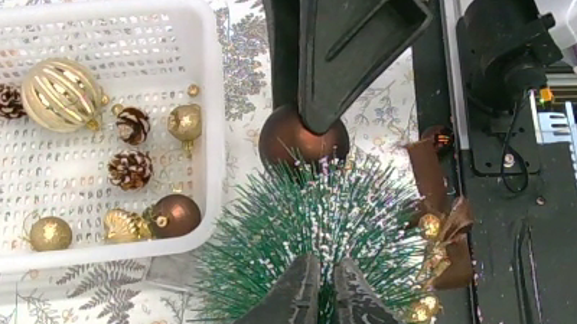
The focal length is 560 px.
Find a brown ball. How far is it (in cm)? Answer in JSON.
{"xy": [286, 141], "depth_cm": 27.8}
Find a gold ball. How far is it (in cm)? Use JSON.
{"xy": [51, 235], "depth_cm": 54.0}
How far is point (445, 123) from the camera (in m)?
0.623
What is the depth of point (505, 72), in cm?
51.5
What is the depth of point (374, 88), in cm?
63.6
